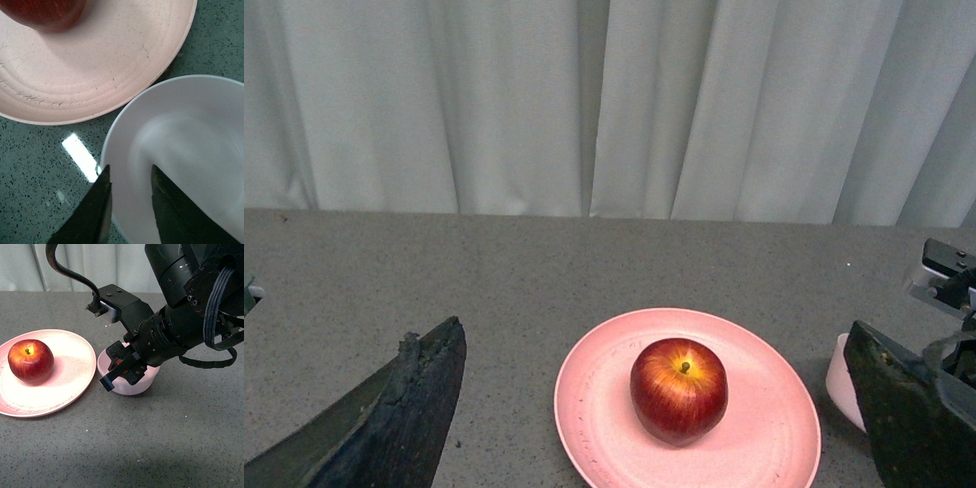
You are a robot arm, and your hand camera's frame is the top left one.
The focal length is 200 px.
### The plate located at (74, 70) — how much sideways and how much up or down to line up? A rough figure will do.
Left by 4 cm, up by 2 cm

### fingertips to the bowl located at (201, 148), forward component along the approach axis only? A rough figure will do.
About 5 cm

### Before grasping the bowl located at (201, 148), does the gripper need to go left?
No

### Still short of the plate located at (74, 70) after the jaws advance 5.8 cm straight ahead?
Yes

